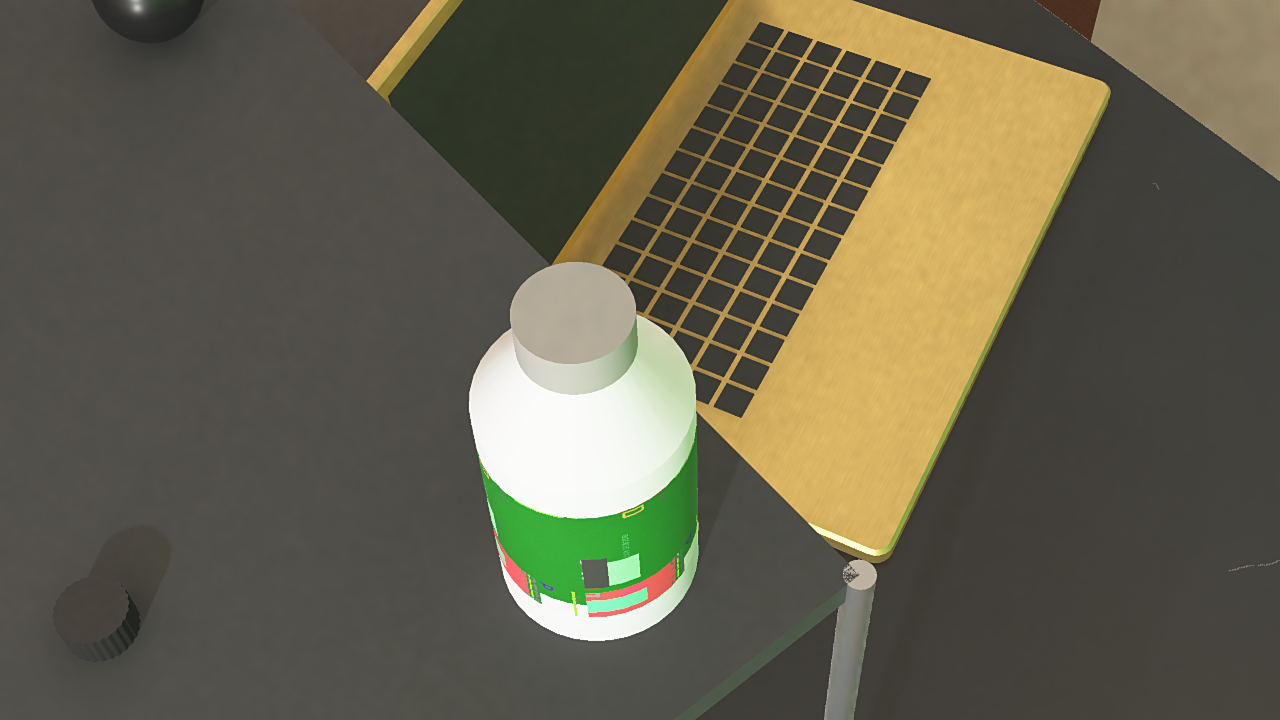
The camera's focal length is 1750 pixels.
Input: Of the cap at (96,618) and the laptop at (771,205), which one is farther from the camera?
A. the laptop
B. the cap
Output: A
Input: Of the bottle at (588,456) and the spot at pixel (458,3), which one is farther from the camera?
A. the bottle at (588,456)
B. the spot at pixel (458,3)
Output: B
Input: Of the spot at pixel (544,290) and the spot at pixel (787,437), which one is farther from the camera?
A. the spot at pixel (544,290)
B. the spot at pixel (787,437)
Output: B
Input: Of the spot at pixel (650,111) and the spot at pixel (535,265), which one is farther from the camera?
A. the spot at pixel (535,265)
B. the spot at pixel (650,111)
Output: B
Input: At what distance from the camera does the spot at pixel (618,149) appear?
A. 0.584 m
B. 0.990 m
Output: B
Input: Compute the depth of the spot at pixel (853,452) in camera coordinates.
A. 0.892 m
B. 1.280 m
Output: A
